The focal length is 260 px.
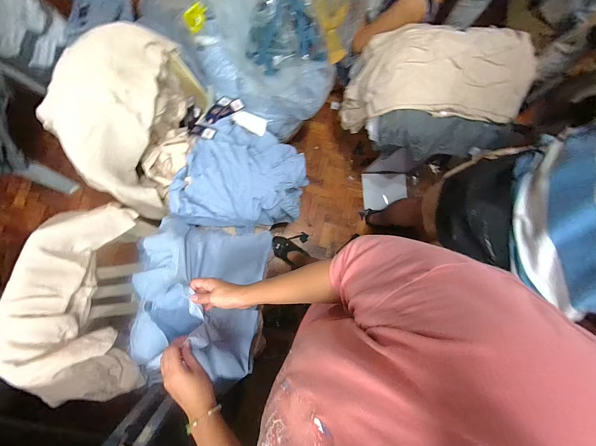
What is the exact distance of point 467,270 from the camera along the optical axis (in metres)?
0.19

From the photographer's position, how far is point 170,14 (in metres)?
1.22

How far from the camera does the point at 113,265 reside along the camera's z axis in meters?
1.35

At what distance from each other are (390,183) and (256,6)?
1054 millimetres

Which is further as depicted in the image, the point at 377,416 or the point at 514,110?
the point at 514,110

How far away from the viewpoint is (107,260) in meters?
1.32

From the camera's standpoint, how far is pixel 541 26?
147.3 cm

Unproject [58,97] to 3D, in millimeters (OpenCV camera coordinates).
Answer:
(-488, -256, 538)

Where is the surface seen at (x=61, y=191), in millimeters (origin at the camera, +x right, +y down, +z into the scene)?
(-1152, -151, 1283)

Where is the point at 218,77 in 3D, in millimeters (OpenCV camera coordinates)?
(-270, -496, 898)

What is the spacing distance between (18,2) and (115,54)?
1046 millimetres

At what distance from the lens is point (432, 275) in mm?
198

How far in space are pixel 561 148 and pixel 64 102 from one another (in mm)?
963

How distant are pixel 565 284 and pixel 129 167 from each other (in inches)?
37.01

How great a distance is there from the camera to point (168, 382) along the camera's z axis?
43.0 cm

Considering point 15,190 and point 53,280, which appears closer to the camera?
point 53,280

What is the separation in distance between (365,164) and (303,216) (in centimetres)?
46.0

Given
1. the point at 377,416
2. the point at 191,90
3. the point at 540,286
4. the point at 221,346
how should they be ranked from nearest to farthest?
1. the point at 377,416
2. the point at 540,286
3. the point at 221,346
4. the point at 191,90

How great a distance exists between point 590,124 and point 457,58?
60.1cm

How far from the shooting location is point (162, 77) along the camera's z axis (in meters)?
0.69

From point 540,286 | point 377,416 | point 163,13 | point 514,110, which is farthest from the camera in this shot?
point 163,13

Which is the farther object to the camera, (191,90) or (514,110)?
(514,110)

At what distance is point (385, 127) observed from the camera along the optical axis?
0.97 meters
